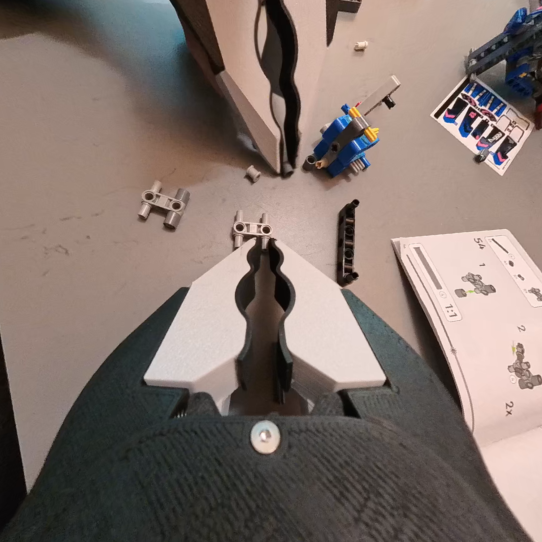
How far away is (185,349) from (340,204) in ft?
0.47

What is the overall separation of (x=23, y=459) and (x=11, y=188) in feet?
0.44

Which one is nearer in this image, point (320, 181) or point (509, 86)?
point (320, 181)

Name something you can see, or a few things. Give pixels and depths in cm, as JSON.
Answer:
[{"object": "light grey pin connector", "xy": [252, 229], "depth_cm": 15.3}]

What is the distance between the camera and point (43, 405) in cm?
11.5

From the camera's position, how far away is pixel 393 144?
198 mm

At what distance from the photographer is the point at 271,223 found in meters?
0.16

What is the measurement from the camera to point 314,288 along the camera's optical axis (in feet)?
0.31

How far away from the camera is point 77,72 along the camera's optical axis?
0.515 ft

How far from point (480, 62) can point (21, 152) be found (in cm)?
36.8

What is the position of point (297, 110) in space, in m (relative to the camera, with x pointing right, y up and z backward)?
(0.015, 0.094, -0.143)

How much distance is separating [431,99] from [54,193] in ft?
0.98

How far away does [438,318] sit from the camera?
0.15 meters

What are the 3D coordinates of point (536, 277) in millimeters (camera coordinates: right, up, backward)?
(186, -4, -179)

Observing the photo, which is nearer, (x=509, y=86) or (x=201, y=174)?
(x=201, y=174)

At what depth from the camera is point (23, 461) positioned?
10.9 cm

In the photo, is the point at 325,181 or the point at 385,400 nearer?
the point at 385,400

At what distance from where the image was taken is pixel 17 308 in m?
0.12
